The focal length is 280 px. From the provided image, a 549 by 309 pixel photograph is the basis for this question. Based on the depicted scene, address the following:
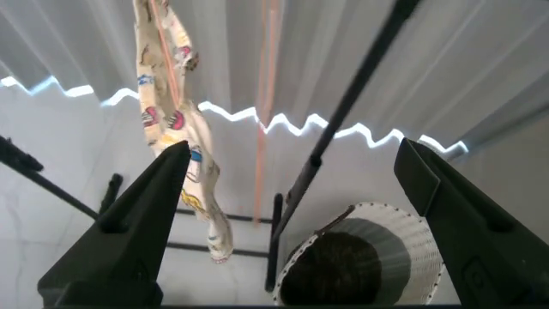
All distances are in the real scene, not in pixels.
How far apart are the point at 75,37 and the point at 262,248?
111.0 centimetres

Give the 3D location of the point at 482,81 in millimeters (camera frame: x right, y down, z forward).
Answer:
(818, -279, 1078)

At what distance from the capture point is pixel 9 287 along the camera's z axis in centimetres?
97.3

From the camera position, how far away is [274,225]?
1.183 meters

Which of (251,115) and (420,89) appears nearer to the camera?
(420,89)

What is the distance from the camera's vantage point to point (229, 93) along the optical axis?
1.259 m

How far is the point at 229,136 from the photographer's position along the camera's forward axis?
1358mm

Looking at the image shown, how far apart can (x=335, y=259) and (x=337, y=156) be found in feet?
1.623

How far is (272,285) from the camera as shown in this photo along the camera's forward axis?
106.7 centimetres

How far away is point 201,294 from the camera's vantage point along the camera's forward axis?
1.048m

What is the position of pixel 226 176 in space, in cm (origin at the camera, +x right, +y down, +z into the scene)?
(-22.0, 10.6, 127.3)

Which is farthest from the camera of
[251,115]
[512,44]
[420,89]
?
[251,115]

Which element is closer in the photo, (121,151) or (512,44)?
(512,44)

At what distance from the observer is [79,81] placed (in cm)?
127.7

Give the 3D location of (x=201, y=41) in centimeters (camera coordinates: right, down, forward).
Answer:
(-27.3, -41.7, 103.5)

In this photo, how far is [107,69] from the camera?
1205 millimetres

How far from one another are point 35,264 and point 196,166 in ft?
3.780

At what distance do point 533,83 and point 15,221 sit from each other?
2.067 m

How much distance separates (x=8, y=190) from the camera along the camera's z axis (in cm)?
110.7

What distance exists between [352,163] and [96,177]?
1.180 m

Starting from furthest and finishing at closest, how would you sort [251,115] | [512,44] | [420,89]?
1. [251,115]
2. [420,89]
3. [512,44]

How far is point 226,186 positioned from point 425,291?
0.836 metres
